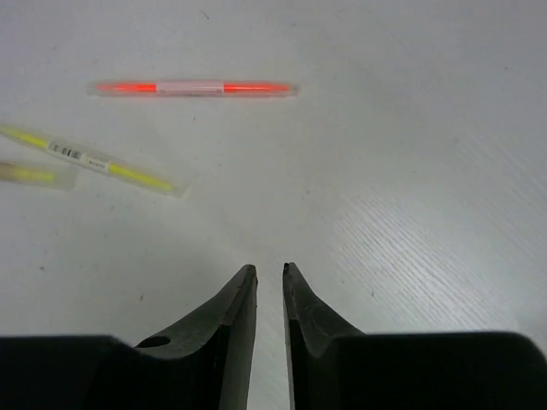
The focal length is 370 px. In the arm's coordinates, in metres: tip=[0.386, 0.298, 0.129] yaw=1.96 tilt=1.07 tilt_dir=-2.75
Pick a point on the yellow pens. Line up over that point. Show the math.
Yellow pens: pixel (22, 174)
Going straight down, the gripper lands at: (277, 282)
Error right in the picture ≈ -0.180 m
Error up in the picture ≈ 0.077 m
Picture right, in the arm's axes = (cos(yaw), sin(yaw)) = (cos(1.96), sin(1.96)) = (-0.379, 0.925)
Picture up, in the arm's axes = (-sin(yaw), cos(yaw)) = (-0.925, -0.379)
Move = error right * picture right + error up * picture up = -0.180 * (-0.379, 0.925) + 0.077 * (-0.925, -0.379) = (-0.003, -0.196) m
Goal = tip + move = (0.386, 0.298) + (-0.003, -0.196) = (0.383, 0.102) m
Length of the move = sqrt((-0.003)^2 + (-0.196)^2) = 0.196 m
Already lined up (within 0.02 m)? 0.196 >= 0.02, so no
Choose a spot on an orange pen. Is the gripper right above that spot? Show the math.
Orange pen: pixel (193, 89)
Going straight down, the gripper lands at: (277, 282)
Error right in the picture ≈ -0.059 m
Error up in the picture ≈ 0.138 m
Picture right, in the arm's axes = (cos(yaw), sin(yaw)) = (cos(1.96), sin(1.96)) = (-0.379, 0.925)
Picture up, in the arm's axes = (-sin(yaw), cos(yaw)) = (-0.925, -0.379)
Move = error right * picture right + error up * picture up = -0.059 * (-0.379, 0.925) + 0.138 * (-0.925, -0.379) = (-0.105, -0.107) m
Goal = tip + move = (0.386, 0.298) + (-0.105, -0.107) = (0.281, 0.191) m
Length of the move = sqrt((-0.105)^2 + (-0.107)^2) = 0.150 m
Lined up (within 0.02 m)? 0.150 >= 0.02, so no
